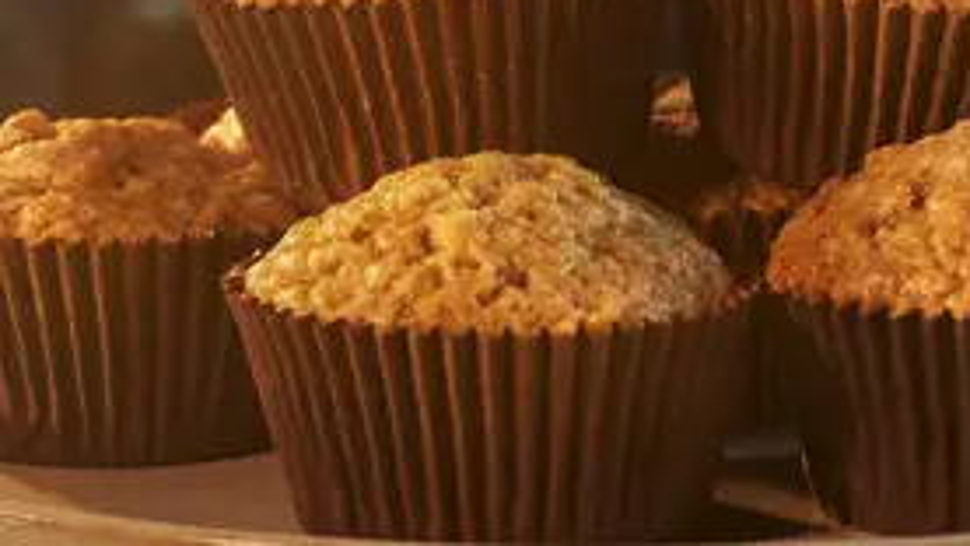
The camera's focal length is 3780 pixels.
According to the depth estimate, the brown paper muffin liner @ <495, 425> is fifty-one centimetres from the camera.
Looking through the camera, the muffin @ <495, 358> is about fifty centimetres away.
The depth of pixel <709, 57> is fifty-nine centimetres.
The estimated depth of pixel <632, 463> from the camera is fifty-two centimetres.
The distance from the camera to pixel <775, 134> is fifty-eight centimetres.
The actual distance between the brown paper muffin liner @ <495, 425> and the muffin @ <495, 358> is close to one centimetre.
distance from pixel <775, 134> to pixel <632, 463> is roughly eight centimetres
